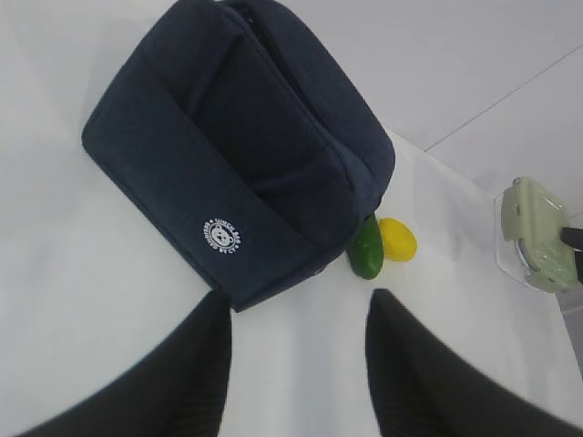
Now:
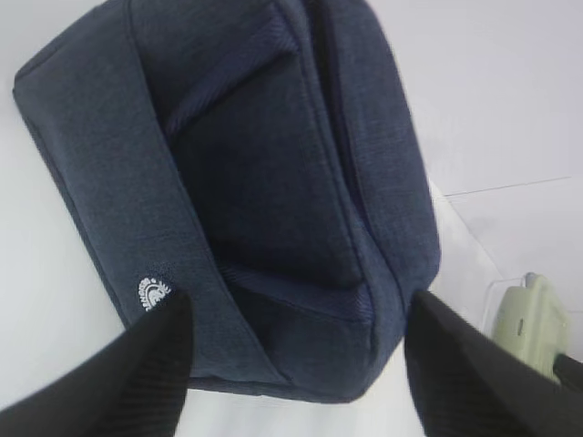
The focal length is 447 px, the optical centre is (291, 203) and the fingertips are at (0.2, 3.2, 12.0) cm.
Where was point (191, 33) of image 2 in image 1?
[184, 51]
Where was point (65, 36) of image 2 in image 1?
[110, 90]
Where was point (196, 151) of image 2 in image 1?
[210, 120]
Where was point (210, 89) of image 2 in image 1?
[206, 78]
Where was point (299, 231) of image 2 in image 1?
[286, 141]
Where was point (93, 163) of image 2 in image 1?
[149, 161]
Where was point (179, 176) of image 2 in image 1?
[206, 138]
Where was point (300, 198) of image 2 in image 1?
[276, 116]
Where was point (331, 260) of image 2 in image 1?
[307, 145]
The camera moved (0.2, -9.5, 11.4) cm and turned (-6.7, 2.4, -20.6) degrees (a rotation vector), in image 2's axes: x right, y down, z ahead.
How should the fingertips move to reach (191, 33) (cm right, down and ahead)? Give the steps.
Match in image 1: (184, 51)
Lens distortion: small
Without the rotation = (184, 51) rotated by (6.7, -2.4, 20.6) degrees = (232, -44)
Shift in y = -44 - 33 = -77 px
Pixels from centre = -44 - 203 = -247 px
Depth = (focal length * move down - pixels from centre * move ahead) / shift = (447 * (-9.5) - (-247) * 11.4) / (-77) = (-4246.5 - (-2815.8)) / (-77) = -1430.7 / (-77) = 18.6 cm
Right of the camera = (x - centre x) * depth / focal length = (191 - 291) * 18.6 / 447 = -4.2 cm
Down from the camera = (y - centre y) * depth / focal length = (33 - 203) * 18.6 / 447 = -7.1 cm
Offset = (right, down, depth) - fingertips = (-4.2, -7.1, 18.6) - (0.2, 3.2, 12.0) = (-4.4, -10.3, 6.6) cm
If I closed now, would that point be between the fingertips? no
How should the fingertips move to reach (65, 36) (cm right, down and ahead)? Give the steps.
Match in image 1: (110, 90)
Lens distortion: small
Without the rotation = (110, 90) rotated by (6.7, -2.4, 20.6) degrees = (144, -34)
Shift in x = 144 - 65 = 79 px
Pixels from centre = 144 - 291 = -147 px
Depth = (focal length * move right - pixels from centre * move ahead) / shift = (447 * 0.2 - (-147) * 11.4) / 79 = (89.4 - (-1675.8)) / 79 = 1765.2 / 79 = 22.3 cm
Right of the camera = (x - centre x) * depth / focal length = (65 - 291) * 22.3 / 447 = -11.3 cm
Down from the camera = (y - centre y) * depth / focal length = (36 - 203) * 22.3 / 447 = -8.3 cm
Offset = (right, down, depth) - fingertips = (-11.3, -8.3, 22.3) - (0.2, 3.2, 12.0) = (-11.5, -11.5, 10.3) cm
If I closed now, would that point be between the fingertips? no
